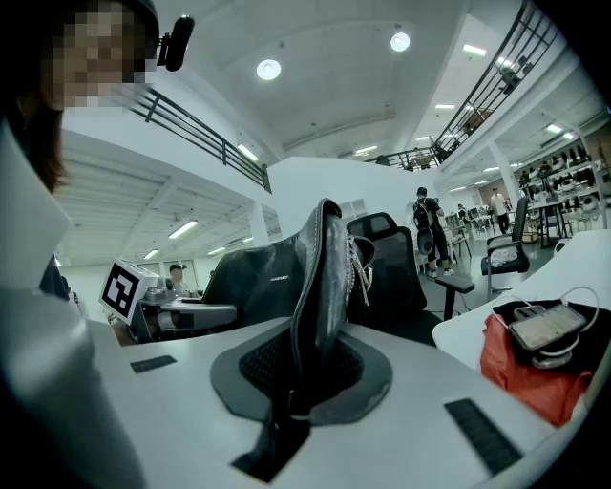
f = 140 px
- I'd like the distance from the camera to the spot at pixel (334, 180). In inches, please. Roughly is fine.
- approximately 123 in
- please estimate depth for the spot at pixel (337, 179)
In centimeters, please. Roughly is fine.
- approximately 310 cm
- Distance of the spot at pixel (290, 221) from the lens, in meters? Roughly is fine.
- approximately 3.38 m
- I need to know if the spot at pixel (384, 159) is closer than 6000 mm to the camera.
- yes
